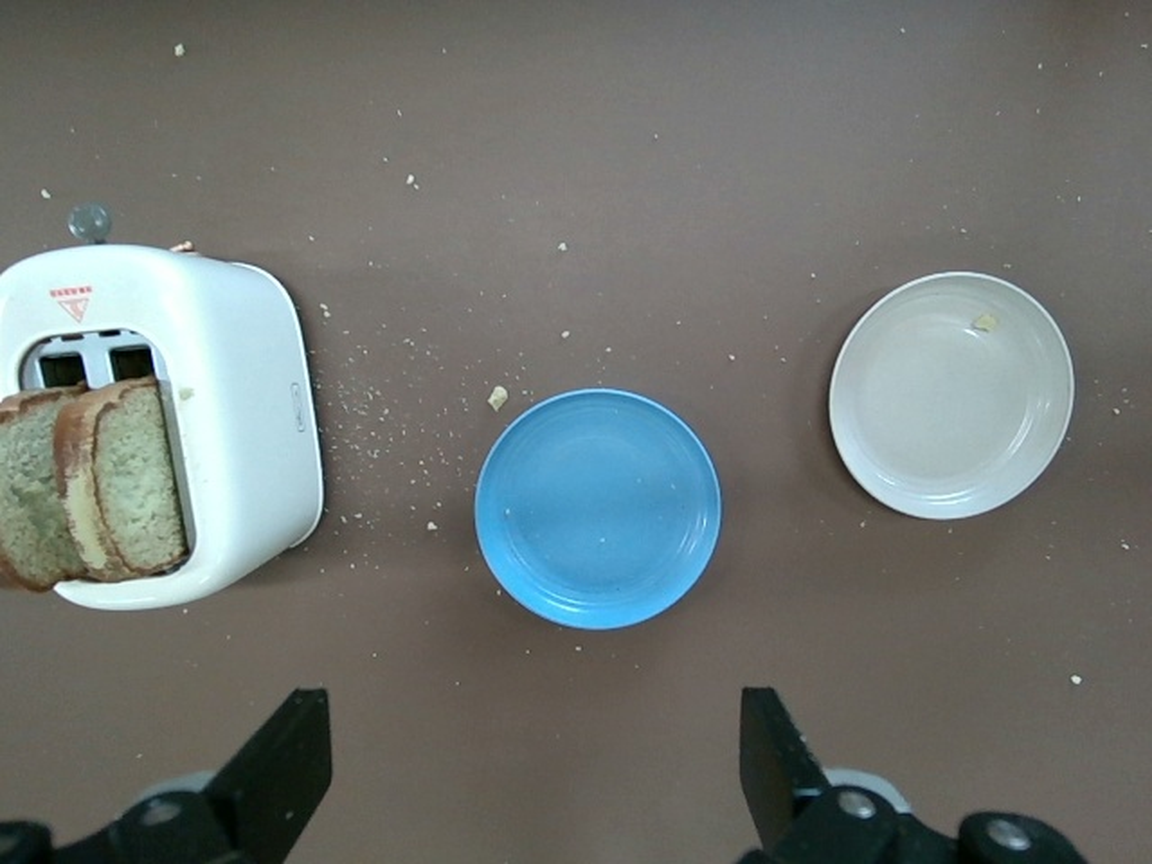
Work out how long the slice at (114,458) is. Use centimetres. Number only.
10.7
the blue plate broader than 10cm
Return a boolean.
true
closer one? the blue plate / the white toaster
white toaster
